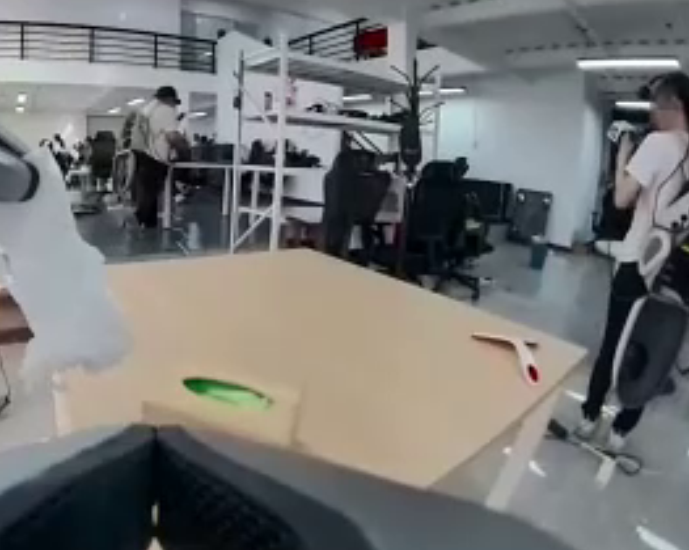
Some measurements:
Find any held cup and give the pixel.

I can't spot any held cup.

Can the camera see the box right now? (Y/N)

Y.

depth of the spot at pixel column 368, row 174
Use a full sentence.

From the lens, the spot at pixel column 368, row 174 is about 2546mm away.

